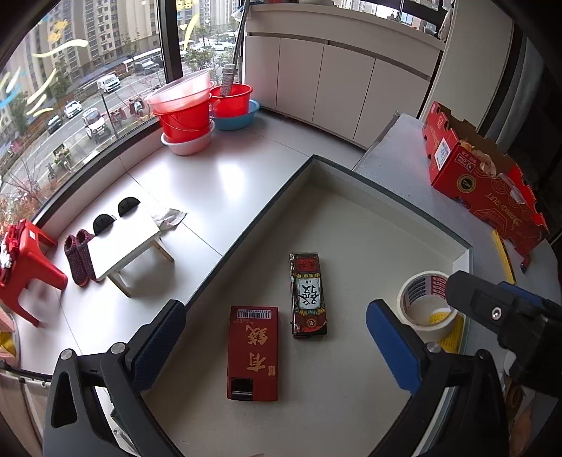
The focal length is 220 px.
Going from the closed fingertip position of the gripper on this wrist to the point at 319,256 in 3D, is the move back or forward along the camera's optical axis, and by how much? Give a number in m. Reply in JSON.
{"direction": "forward", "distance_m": 0.053}

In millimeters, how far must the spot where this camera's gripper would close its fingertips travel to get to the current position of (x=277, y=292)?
34

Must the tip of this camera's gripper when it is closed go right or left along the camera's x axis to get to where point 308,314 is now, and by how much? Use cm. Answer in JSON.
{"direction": "right", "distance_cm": 2.3}

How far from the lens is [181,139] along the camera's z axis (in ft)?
3.31

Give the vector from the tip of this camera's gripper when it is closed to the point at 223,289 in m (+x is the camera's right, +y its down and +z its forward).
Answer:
(-0.039, 0.002, 0.026)

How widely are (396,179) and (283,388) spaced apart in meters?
0.28

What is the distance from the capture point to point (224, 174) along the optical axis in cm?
102.4

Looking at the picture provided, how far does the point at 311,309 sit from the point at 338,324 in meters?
0.03

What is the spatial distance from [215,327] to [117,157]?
4.253 ft

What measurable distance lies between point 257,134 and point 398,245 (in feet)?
4.12

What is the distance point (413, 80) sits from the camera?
64.5cm

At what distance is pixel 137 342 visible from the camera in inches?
2.62

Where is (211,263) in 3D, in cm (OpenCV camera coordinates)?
(-23.7, 8.6, 77.0)

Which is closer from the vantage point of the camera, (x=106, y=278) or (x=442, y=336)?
(x=442, y=336)

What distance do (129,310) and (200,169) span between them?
764 millimetres

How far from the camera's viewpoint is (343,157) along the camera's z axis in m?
1.15

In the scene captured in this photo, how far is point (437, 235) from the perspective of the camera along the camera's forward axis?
18.2cm

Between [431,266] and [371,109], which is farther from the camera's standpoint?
[371,109]

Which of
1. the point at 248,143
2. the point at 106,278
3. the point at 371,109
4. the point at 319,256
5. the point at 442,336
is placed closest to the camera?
the point at 442,336

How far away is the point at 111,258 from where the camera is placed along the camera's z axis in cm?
54.3

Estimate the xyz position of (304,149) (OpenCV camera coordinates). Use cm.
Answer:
(16.3, -52.6, 116.7)

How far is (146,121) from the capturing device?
1.03 m

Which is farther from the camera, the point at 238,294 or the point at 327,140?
the point at 327,140

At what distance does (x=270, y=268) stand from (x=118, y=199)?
1.15m

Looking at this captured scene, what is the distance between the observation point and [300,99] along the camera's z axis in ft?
3.72

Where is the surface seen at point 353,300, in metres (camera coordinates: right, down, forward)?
(0.063, 0.049, 0.163)

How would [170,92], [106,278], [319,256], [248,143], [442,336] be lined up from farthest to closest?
[248,143]
[170,92]
[106,278]
[319,256]
[442,336]
